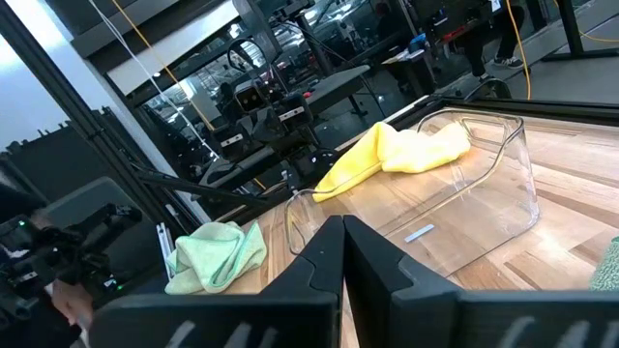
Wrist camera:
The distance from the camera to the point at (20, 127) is 1.22 m.
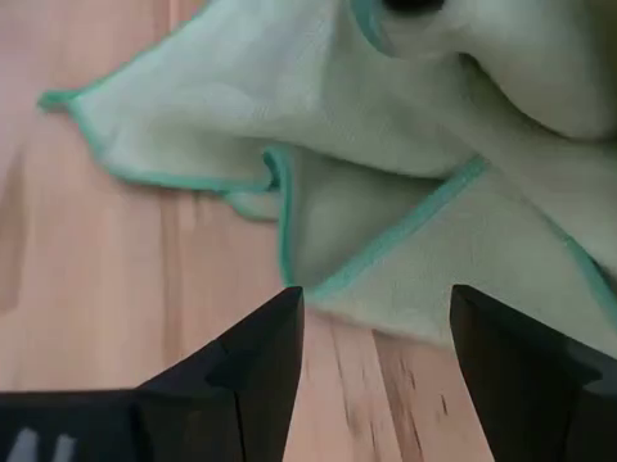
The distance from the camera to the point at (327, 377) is 0.18 m.
